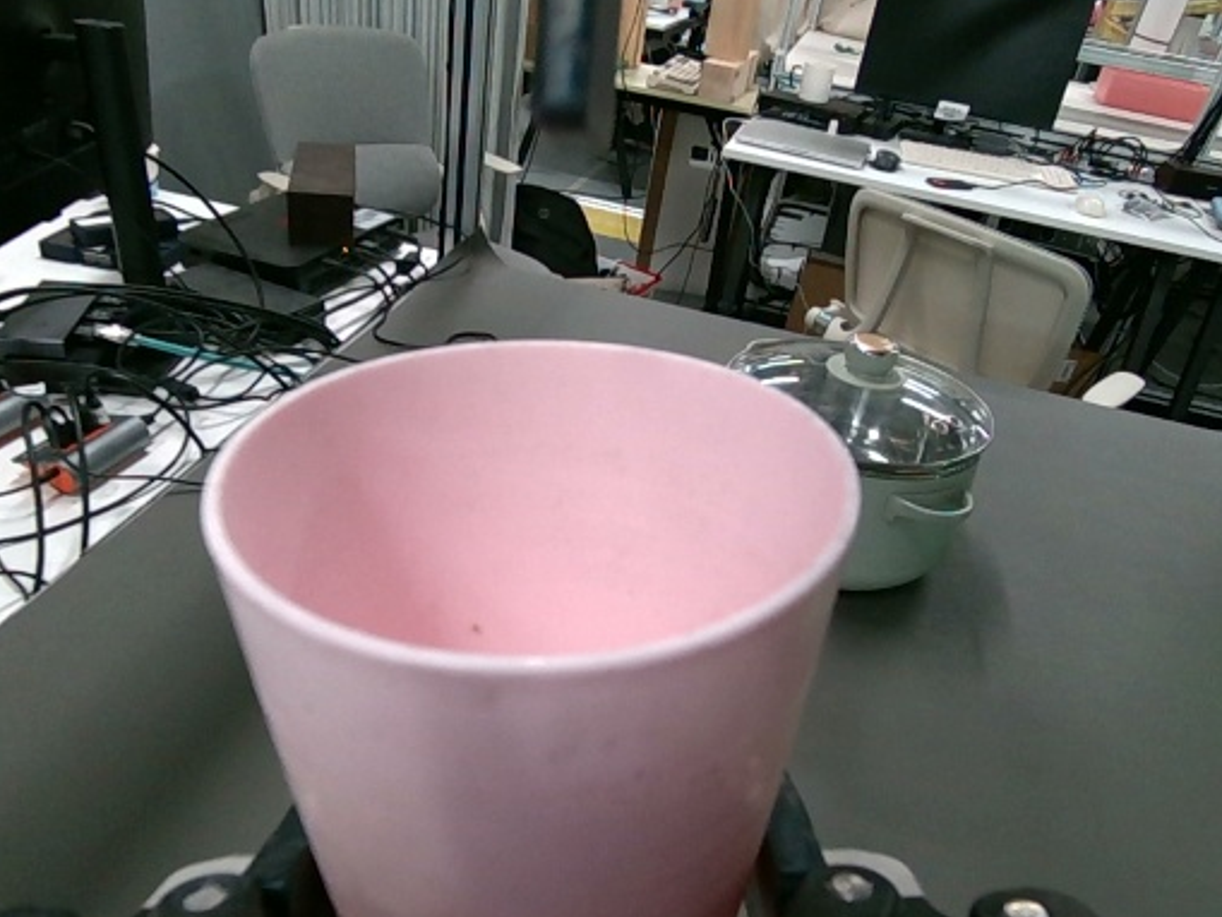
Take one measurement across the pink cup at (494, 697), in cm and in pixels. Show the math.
Real size ≈ 5.6 cm
Edges: (260, 697), (803, 697)
Size in pixels = 803 - 260 = 543 px
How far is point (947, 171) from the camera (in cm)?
219.5
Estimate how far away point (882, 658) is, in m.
0.751
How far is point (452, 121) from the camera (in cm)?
123.6
